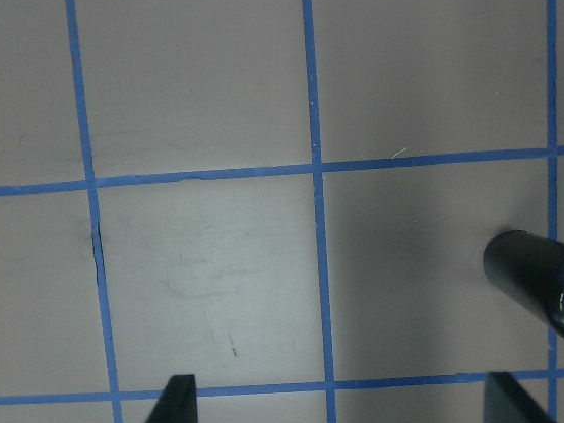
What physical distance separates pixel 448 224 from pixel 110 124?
368 mm

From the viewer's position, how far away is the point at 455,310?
495 mm

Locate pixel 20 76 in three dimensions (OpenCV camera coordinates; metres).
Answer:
(-0.271, -0.140, 0.499)

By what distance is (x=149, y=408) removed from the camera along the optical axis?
20.91 inches

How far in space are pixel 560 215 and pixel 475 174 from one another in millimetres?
99

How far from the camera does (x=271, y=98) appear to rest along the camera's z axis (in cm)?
48.3

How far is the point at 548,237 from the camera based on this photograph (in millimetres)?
479

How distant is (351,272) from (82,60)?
1.163 ft

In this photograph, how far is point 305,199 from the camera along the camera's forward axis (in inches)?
19.40

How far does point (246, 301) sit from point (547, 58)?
0.40m

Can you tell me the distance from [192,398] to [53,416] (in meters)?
0.49

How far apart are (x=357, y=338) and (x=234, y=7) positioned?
367 mm

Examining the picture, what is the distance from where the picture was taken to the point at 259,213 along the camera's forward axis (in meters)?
0.50

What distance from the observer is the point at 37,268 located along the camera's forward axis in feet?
1.71

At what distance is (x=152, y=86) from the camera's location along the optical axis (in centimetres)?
49.1

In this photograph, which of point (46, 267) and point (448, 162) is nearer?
point (448, 162)

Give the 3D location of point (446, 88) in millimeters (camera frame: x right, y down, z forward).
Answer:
(167, -124, 470)

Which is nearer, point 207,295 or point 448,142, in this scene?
point 448,142

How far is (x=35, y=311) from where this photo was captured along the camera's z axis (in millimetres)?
527

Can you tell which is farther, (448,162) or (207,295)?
(207,295)

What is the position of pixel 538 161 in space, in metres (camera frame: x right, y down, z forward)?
(0.263, -0.052, 0.471)
